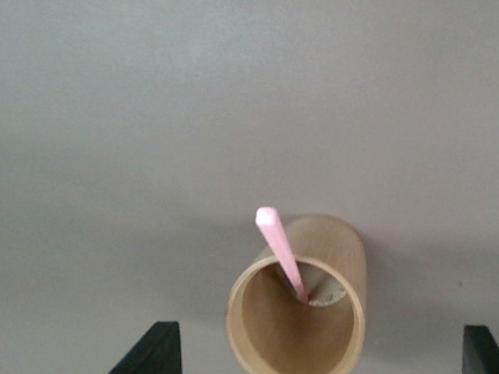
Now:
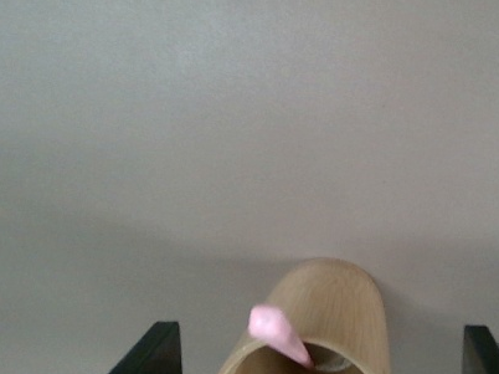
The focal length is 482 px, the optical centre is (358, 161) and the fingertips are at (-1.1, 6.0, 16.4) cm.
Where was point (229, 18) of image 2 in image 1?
[231, 16]
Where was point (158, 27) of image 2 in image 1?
[172, 26]
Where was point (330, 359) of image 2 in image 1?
[322, 295]
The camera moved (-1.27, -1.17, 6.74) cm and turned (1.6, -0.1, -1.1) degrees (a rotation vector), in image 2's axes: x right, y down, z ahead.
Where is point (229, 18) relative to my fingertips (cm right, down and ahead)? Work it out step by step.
Match in image 1: (231, 16)
Lens distortion: small, but there's too little parallax to triangulate reliably
Estimated depth: about 30.7 cm
Right of the camera = (x - centre x) * depth / focal length = (229 - 358) * 30.7 / 482 = -8.2 cm
Down from the camera = (y - centre y) * depth / focal length = (18 - 161) * 30.7 / 482 = -9.1 cm
From the fingertips = (right, down, depth) - fingertips = (-8.2, -9.1, 30.7) - (-1.1, 6.0, 16.4) = (-7.1, -15.1, 14.3) cm
Between the fingers? no
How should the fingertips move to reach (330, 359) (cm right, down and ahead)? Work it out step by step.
Match in image 1: (322, 295)
Lens distortion: small
Without the rotation = (322, 295) rotated by (-1.6, 0.1, 1.1) degrees = (320, 309)
Shift in y = 309 - 359 = -50 px
Pixels from centre = 309 - 161 = 148 px
Depth = (focal length * move down - pixels from centre * move ahead) / shift = (482 * (-1.17) - 148 * 6.74) / (-50) = (-563.94 - 997.52) / (-50) = -1561.46 / (-50) = 31.2 cm
Right of the camera = (x - centre x) * depth / focal length = (330 - 358) * 31.2 / 482 = -1.8 cm
Down from the camera = (y - centre y) * depth / focal length = (359 - 161) * 31.2 / 482 = 12.8 cm
From the fingertips = (right, down, depth) - fingertips = (-1.8, 12.8, 31.2) - (-1.1, 6.0, 16.4) = (-0.7, 6.8, 14.8) cm
Between the fingers? no
